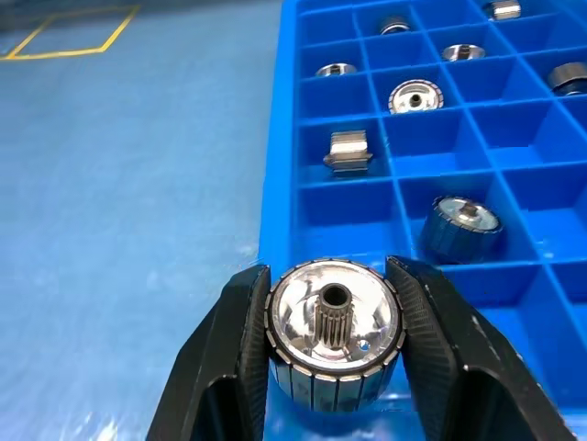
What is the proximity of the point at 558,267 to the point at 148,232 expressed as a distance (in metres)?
0.247

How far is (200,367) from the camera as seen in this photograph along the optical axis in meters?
0.065

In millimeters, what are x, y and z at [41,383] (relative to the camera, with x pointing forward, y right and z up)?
(199, -141, -90)

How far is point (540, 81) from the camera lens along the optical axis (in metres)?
0.224

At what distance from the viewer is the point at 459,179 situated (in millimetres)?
192

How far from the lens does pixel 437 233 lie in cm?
18.5

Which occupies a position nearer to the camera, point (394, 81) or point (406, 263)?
point (406, 263)

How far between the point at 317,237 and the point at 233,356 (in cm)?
14.9

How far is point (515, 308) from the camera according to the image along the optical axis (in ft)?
0.558

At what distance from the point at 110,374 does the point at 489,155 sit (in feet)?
0.790

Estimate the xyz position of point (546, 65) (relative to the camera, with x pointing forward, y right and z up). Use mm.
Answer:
(248, 178, 111)

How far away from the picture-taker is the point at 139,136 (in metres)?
0.351

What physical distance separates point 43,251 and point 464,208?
29.0 cm

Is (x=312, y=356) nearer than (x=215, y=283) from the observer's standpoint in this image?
Yes

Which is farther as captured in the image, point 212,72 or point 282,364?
point 212,72

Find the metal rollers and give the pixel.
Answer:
[335, 332]

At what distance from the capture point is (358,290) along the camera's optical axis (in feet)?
0.307

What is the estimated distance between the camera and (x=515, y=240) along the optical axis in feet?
0.558
